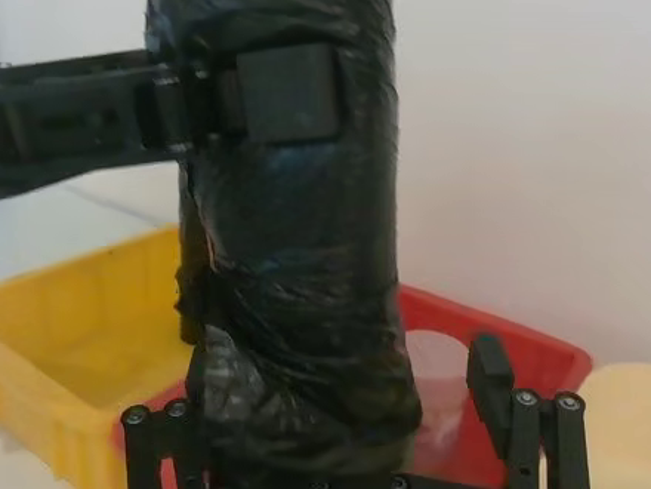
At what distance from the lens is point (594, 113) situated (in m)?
0.38

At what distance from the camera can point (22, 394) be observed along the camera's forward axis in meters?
0.31

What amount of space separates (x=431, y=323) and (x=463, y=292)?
61 mm

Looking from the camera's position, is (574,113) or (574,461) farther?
(574,113)

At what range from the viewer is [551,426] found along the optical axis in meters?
0.14

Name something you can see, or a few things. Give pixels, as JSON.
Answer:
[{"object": "bag", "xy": [289, 267]}]

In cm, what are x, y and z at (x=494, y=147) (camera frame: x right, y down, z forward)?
(12.3, -7.1, 42.2)

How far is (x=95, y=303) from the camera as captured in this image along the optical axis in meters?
0.46

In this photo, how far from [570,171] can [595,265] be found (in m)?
0.07

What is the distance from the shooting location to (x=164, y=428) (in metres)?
0.14

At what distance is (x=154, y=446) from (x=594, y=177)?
350mm

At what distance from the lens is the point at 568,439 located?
0.14 meters

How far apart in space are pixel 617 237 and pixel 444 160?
133mm

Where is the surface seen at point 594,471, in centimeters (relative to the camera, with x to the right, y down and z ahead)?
(16.7, 14.1, 36.6)

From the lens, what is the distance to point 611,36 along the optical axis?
0.36 metres

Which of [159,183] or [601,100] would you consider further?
[159,183]

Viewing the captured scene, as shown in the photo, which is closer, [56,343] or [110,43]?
[56,343]

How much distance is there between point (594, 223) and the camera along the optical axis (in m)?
0.40
